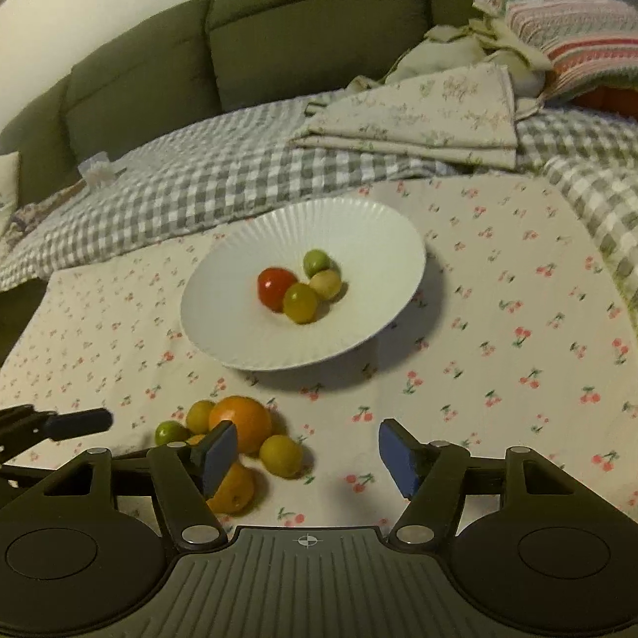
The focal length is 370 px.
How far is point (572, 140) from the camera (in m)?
0.330
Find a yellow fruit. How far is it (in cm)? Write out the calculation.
Location: (279, 455)
Endpoints: (263, 443), (300, 469)
Size in the image = √((300 - 263)² + (469 - 443)²) = 45 px
True size ≈ 2.8 cm
Distance = focal length × true size / size in the image = 370 × 2.8 / 45 = 23.0 cm
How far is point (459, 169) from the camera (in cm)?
38.3
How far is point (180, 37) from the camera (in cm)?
72.3
